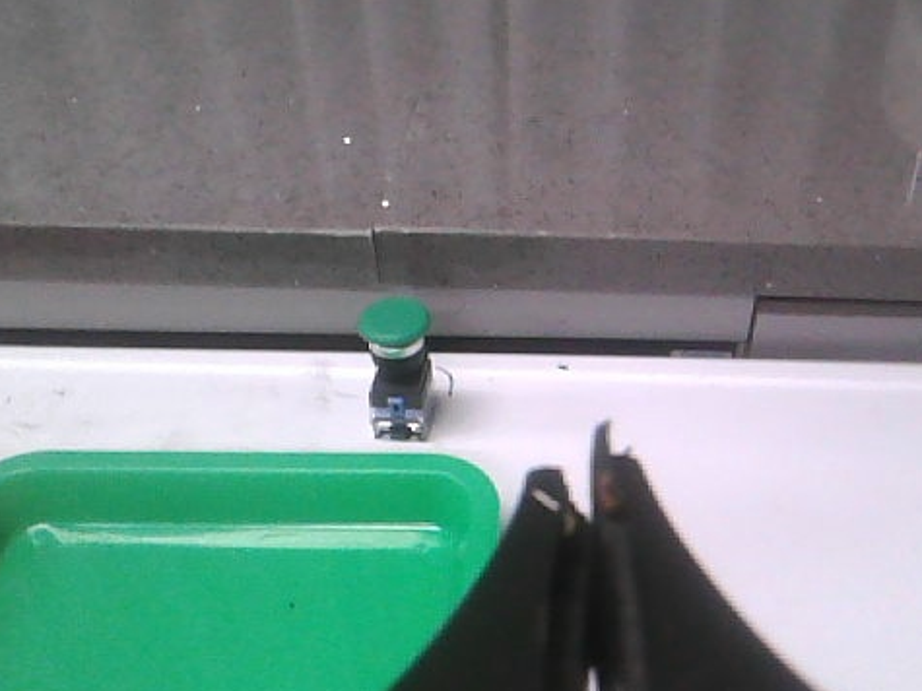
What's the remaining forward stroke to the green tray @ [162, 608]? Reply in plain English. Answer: About 263 millimeters, forward only.
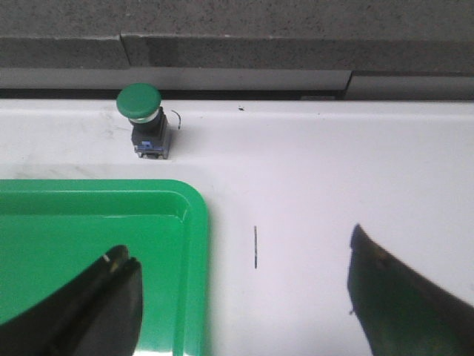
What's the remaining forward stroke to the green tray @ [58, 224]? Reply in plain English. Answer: About 196 millimeters, forward only.
